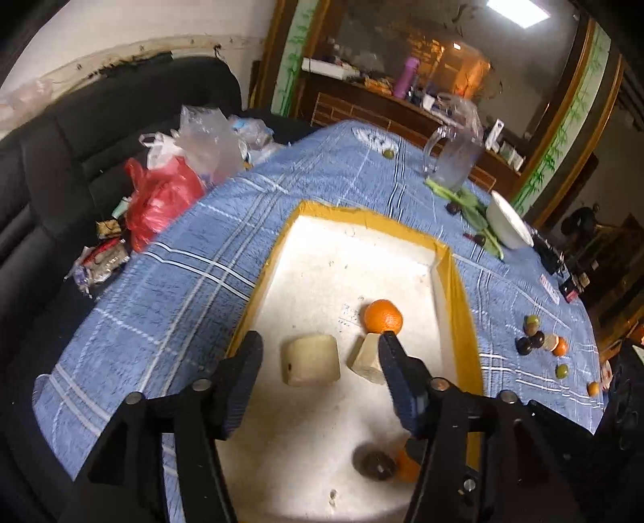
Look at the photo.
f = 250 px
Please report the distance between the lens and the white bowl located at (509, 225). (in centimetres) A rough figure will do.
38 centimetres
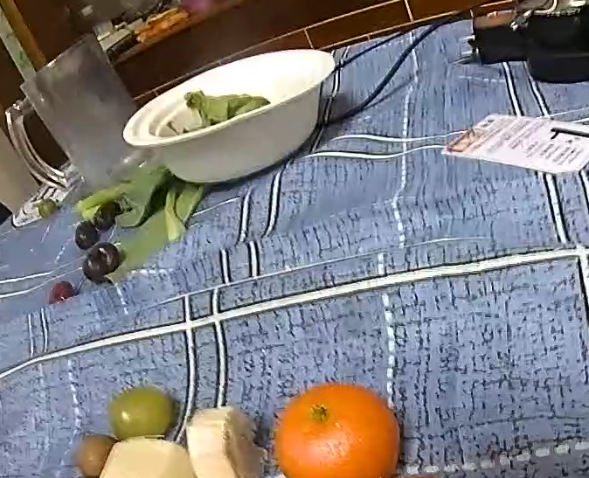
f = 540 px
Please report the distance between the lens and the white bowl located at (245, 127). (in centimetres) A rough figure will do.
33 centimetres
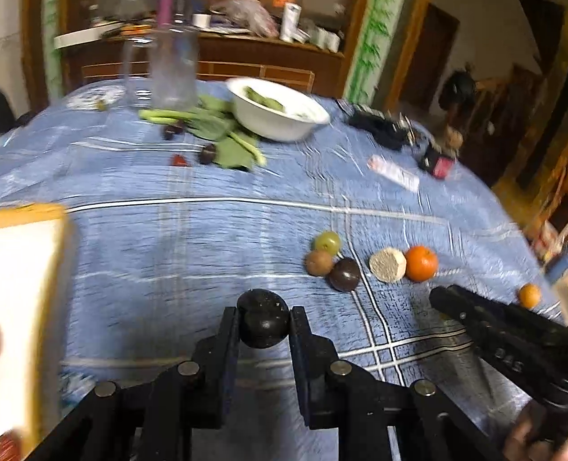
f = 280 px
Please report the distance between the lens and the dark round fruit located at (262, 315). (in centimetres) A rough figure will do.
11 centimetres
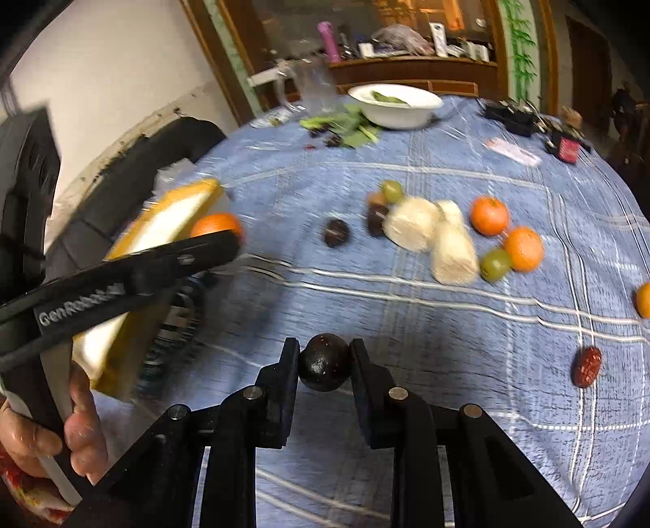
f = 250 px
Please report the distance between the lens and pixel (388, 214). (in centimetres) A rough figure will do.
20 centimetres
